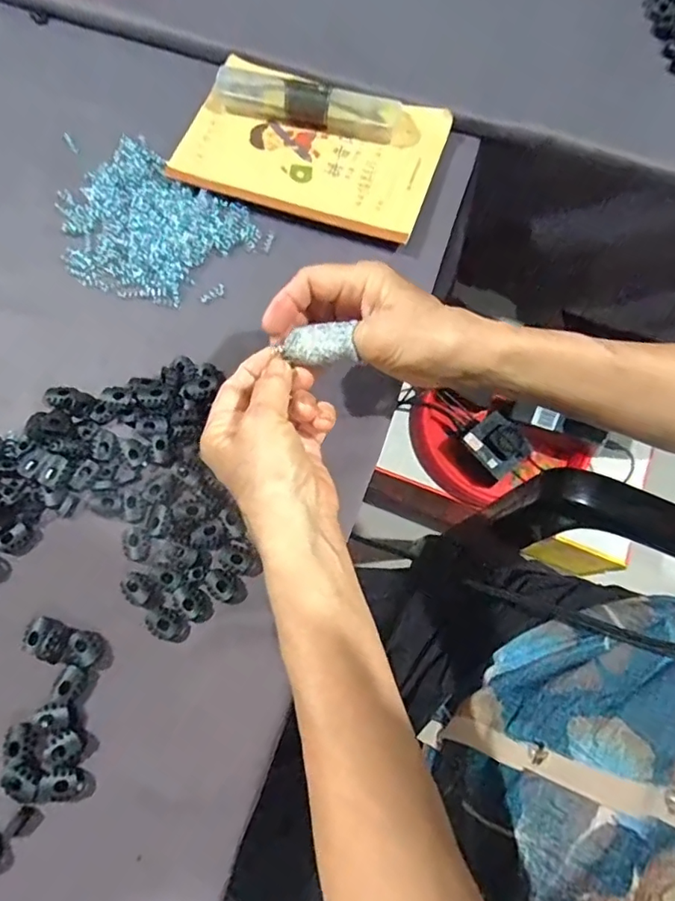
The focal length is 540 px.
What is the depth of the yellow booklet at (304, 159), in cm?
45.1
